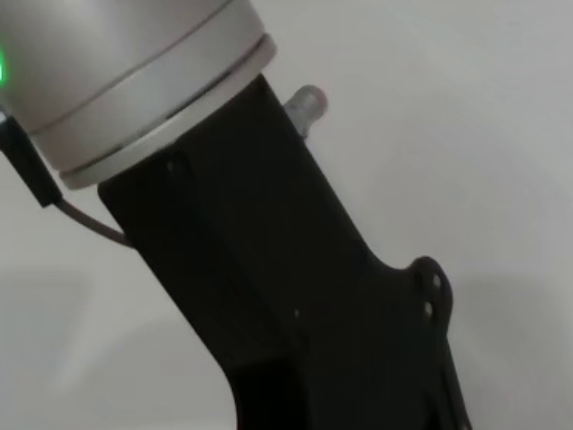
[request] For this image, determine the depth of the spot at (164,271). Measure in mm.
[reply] 222 mm.
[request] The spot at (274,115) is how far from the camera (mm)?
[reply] 222 mm.
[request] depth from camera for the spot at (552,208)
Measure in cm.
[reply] 47.9 cm.
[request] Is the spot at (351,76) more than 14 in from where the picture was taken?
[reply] Yes.
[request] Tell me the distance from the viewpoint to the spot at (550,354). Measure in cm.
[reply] 41.9 cm.
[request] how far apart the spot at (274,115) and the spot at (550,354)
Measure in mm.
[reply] 245 mm.
